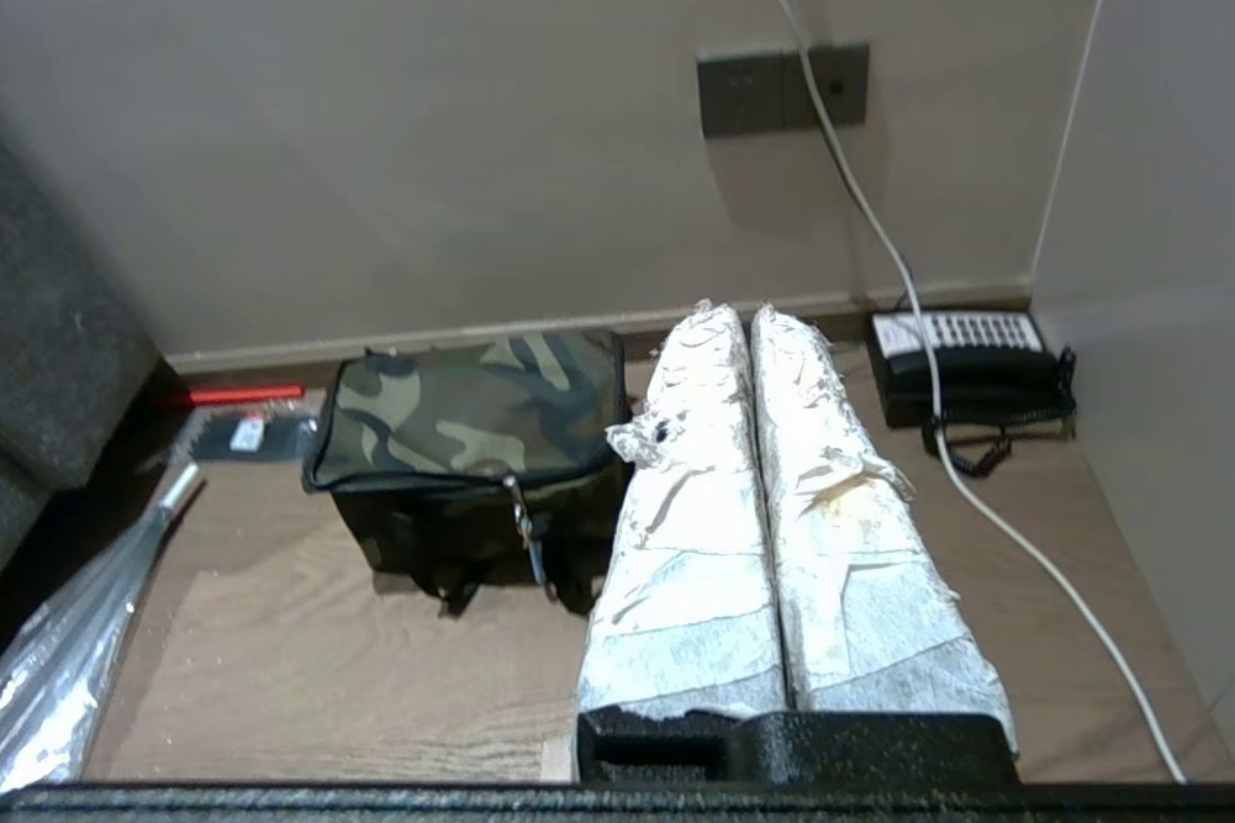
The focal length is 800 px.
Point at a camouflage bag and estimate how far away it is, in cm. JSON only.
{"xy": [462, 460], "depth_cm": 77.0}
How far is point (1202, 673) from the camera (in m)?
0.702
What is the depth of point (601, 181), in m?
0.898
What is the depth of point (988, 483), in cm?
88.4
